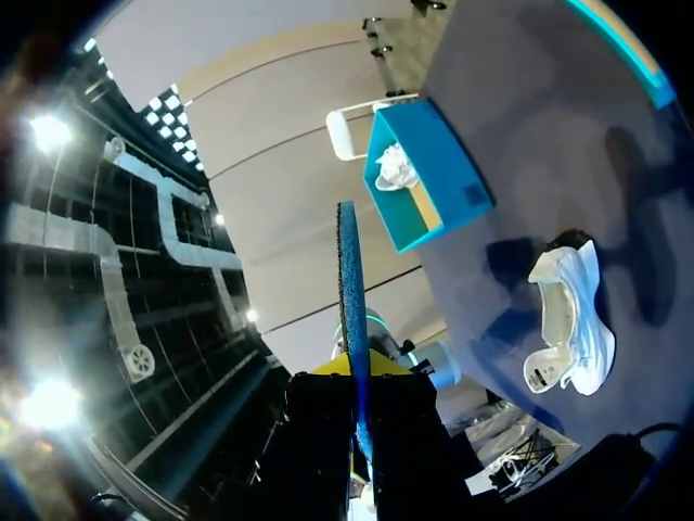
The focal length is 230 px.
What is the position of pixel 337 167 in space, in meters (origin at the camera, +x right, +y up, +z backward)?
(-0.208, 0.840, -1.802)

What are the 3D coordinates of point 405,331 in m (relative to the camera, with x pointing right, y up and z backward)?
(0.376, -0.571, -1.939)

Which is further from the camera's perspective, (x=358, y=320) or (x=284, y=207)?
(x=284, y=207)

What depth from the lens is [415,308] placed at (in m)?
1.871

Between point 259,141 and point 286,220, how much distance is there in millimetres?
752

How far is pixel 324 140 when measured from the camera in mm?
1730

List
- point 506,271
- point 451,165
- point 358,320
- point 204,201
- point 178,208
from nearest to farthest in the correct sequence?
point 358,320, point 451,165, point 506,271, point 178,208, point 204,201

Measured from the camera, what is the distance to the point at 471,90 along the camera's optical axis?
298mm

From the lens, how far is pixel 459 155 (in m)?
0.415

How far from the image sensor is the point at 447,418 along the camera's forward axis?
2076 mm

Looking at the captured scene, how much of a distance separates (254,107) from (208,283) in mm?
4652

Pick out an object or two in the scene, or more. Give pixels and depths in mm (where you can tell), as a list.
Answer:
- sneaker (569, 316)
- insole (348, 281): 92 mm

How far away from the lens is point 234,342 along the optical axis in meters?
5.036

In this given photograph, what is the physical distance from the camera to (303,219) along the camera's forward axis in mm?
1837

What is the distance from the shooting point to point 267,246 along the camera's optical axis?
1821 mm

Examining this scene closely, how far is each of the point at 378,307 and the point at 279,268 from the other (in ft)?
2.869

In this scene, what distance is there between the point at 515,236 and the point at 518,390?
495mm

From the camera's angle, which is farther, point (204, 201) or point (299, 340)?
point (204, 201)
